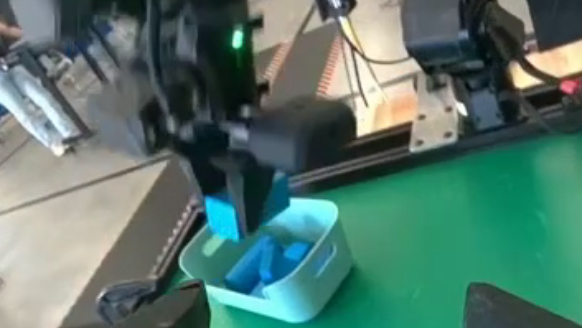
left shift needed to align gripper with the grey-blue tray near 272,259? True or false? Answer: true
